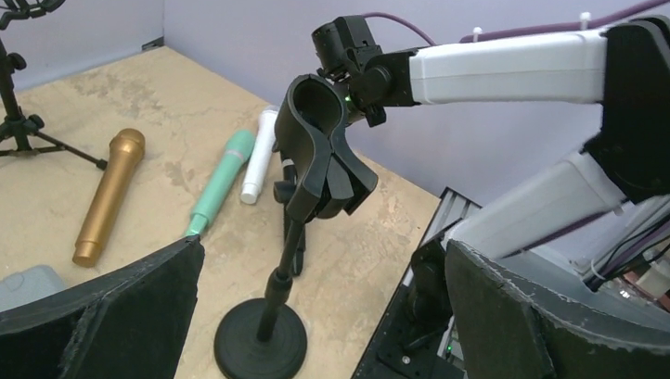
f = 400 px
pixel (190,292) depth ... 13.4cm.
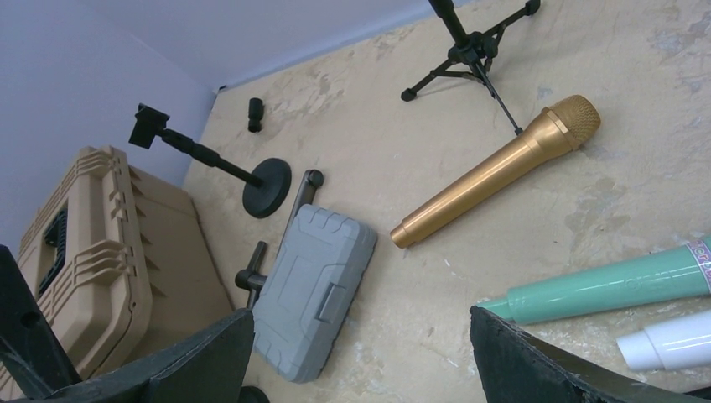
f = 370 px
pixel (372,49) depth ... 52.3cm.
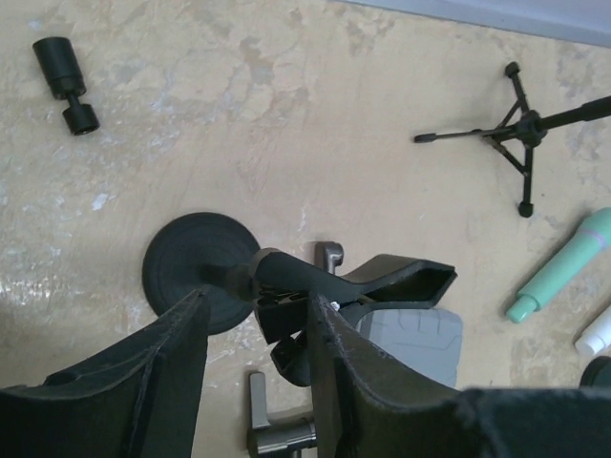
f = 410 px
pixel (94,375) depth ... 7.0cm.
